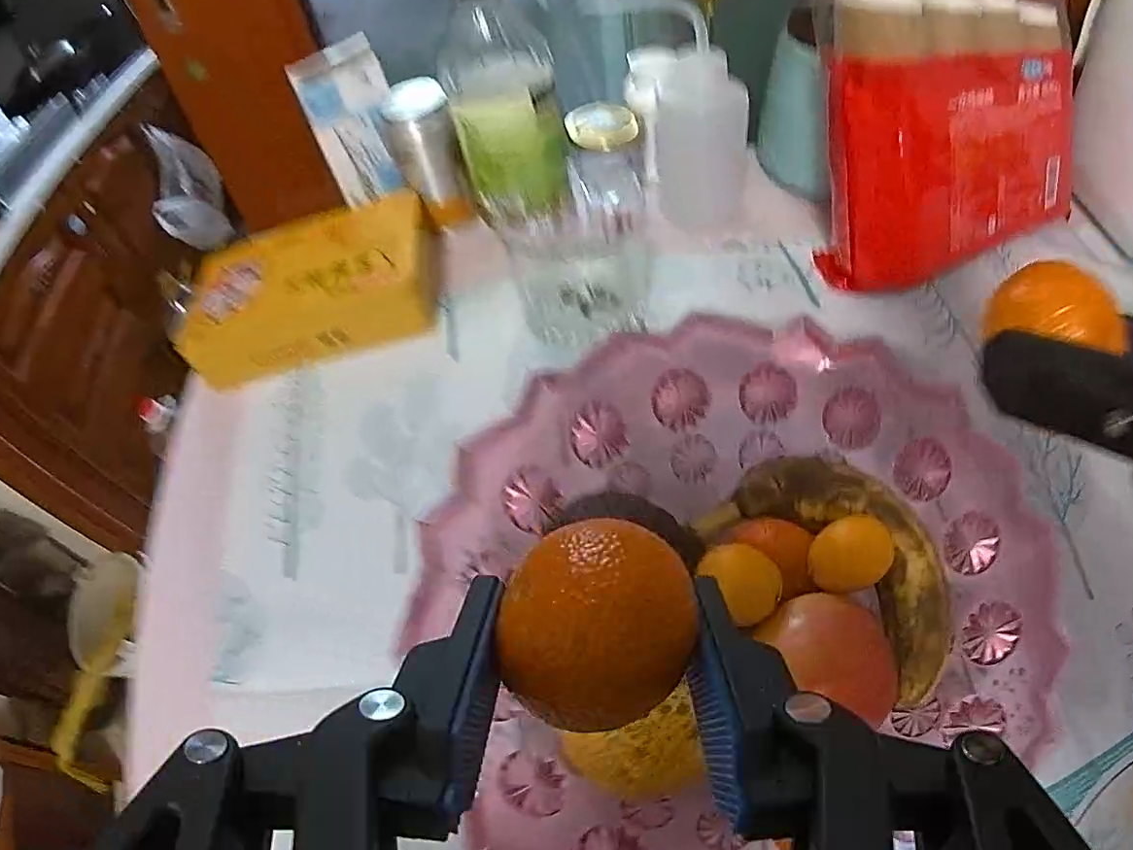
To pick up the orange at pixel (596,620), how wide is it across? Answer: 3.5 centimetres
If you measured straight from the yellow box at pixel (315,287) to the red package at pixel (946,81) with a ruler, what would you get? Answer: 41.4 centimetres
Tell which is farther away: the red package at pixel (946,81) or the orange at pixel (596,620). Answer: the red package
